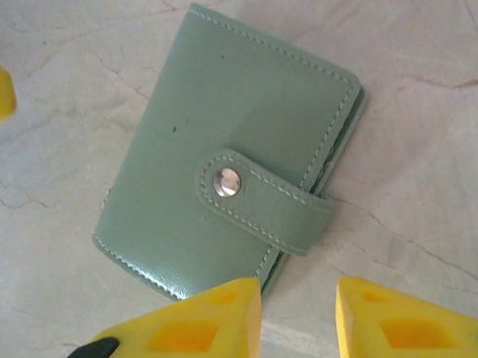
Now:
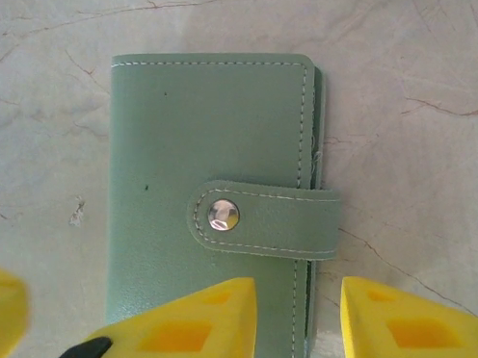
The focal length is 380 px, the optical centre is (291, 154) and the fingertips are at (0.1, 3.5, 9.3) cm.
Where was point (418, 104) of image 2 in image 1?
[413, 79]
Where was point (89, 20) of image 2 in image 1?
[116, 26]
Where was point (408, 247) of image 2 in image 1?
[408, 215]
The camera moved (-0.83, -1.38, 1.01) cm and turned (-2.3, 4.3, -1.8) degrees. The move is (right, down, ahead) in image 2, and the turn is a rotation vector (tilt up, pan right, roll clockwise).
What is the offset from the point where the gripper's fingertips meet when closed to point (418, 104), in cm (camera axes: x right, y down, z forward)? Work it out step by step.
In image 1: (413, 79)
Lens distortion: small
Without the rotation = (413, 79) rotated by (2.3, -4.3, 1.8) degrees = (386, 68)
Parallax in y = 68 − 104 = -36 px
Pixels from centre = 68 − 154 = -86 px
Depth = (focal length × move down − pixels from centre × move ahead) ÷ parallax = (380 × (-1.38) − (-86) × 1.01) ÷ (-36) = (-524.4 − (-86.86)) ÷ (-36) = -437.54 ÷ (-36) = 12.2 cm
Right of the camera = (x − centre x) × depth ÷ focal length = (418 − 291) × 12.2 ÷ 380 = 4.1 cm
Down from the camera = (y − centre y) × depth ÷ focal length = (104 − 154) × 12.2 ÷ 380 = -1.6 cm
From the fingertips = (right, down, depth) − fingertips = (4.1, -1.6, 12.2) − (0.1, 3.5, 9.3) = (4.0, -5.1, 2.9) cm
Is that point where the fingertips would close? no
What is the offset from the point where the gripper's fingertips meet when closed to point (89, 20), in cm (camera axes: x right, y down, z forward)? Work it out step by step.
In image 1: (116, 26)
Lens distortion: small
Without the rotation = (116, 26) rotated by (2.3, -4.3, 1.8) degrees = (82, -3)
Parallax in y = -3 − 20 = -23 px
Pixels from centre = -3 − 154 = -157 px
Depth = (focal length × move down − pixels from centre × move ahead) ÷ parallax = (380 × (-1.38) − (-157) × 1.01) ÷ (-23) = (-524.4 − (-158.57)) ÷ (-23) = -365.83 ÷ (-23) = 15.9 cm
Right of the camera ≈ -8.6 cm
Down from the camera ≈ -5.7 cm
From the fingertips = (right, down, depth) − fingertips = (-8.6, -5.7, 15.9) − (0.1, 3.5, 9.3) = (-8.7, -9.2, 6.6) cm
Is that point where the fingertips would close? no
